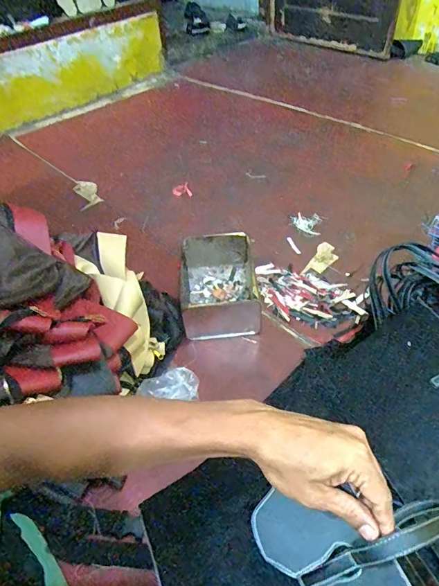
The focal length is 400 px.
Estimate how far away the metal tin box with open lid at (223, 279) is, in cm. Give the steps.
Opposite edges: (220, 234), (220, 339)
Physical size ≈ 24.2 cm
Size in the image = 339 − 234 = 105 px
Depth = focal length × physical size / size in the image = 400 × 24.2 / 105 = 92.2 cm
